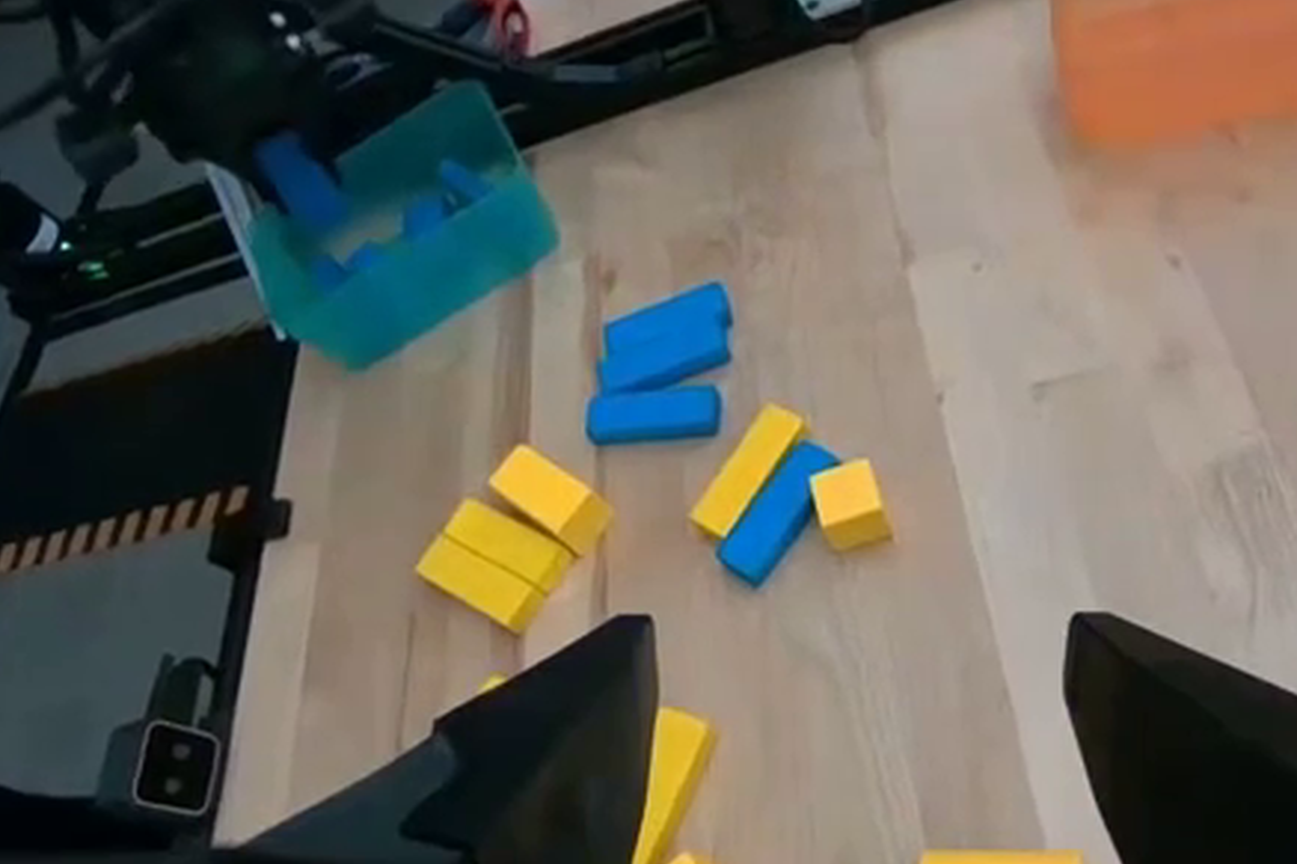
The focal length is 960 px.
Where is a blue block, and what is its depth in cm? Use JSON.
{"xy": [758, 541], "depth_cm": 46.9}
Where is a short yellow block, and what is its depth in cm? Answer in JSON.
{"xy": [541, 491], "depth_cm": 50.7}
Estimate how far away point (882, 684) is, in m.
0.433
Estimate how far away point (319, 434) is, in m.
0.619
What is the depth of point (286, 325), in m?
0.596
